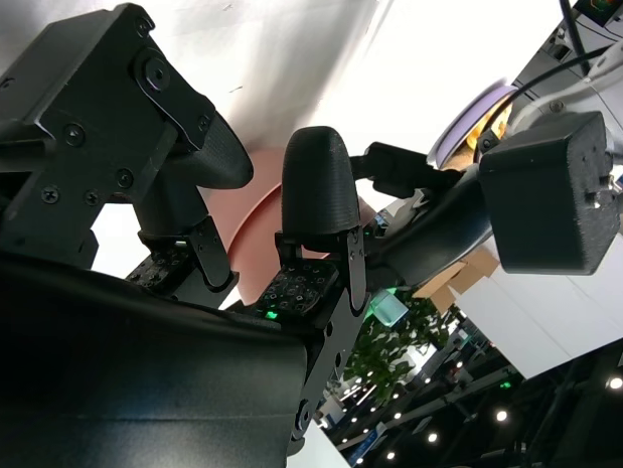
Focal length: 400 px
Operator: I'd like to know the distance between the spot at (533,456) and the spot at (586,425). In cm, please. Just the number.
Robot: 50
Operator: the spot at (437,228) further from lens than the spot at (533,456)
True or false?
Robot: False.
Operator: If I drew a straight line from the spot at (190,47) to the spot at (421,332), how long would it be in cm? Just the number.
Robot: 379
